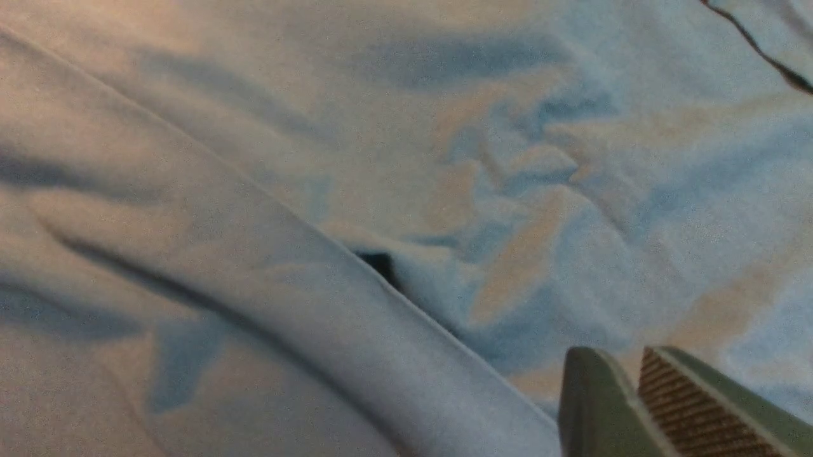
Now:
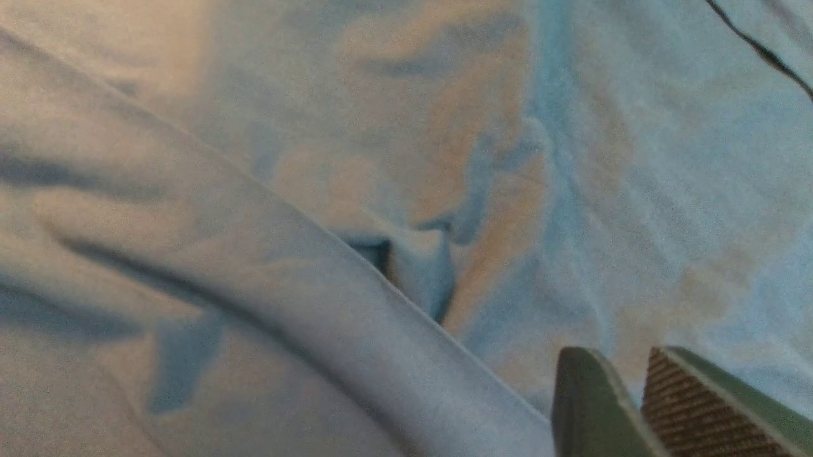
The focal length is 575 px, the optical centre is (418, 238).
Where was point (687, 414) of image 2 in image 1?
on the gripper
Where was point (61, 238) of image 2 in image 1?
[60, 238]
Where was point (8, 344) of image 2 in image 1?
[5, 343]
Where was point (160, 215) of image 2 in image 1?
[157, 213]
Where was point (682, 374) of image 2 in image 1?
on the gripper
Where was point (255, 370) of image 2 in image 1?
[252, 368]
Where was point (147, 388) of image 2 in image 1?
[143, 387]
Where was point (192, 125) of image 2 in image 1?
[189, 124]
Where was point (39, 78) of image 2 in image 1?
[36, 76]
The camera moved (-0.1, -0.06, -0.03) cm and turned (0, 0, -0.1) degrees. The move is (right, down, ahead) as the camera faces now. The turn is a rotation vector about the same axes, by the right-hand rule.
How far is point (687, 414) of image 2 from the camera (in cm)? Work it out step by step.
Match in image 1: it moves with the camera, so can't triangulate
Depth ≈ 9.2 cm
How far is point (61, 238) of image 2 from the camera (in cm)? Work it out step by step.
Match in image 1: (60, 238)
Lens distortion: small
Without the rotation = (60, 238) rotated by (0, 0, 0.1) degrees = (60, 237)
Disparity in x = 60 - 61 = -1 px, too small to triangulate
Depth ≈ 22.4 cm
